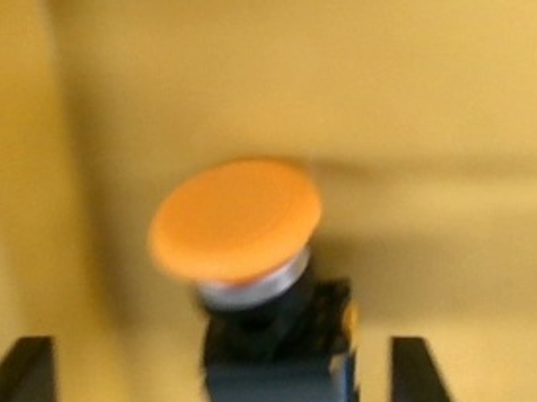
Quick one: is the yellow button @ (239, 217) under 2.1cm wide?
Nope
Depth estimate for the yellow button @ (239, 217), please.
17.1cm
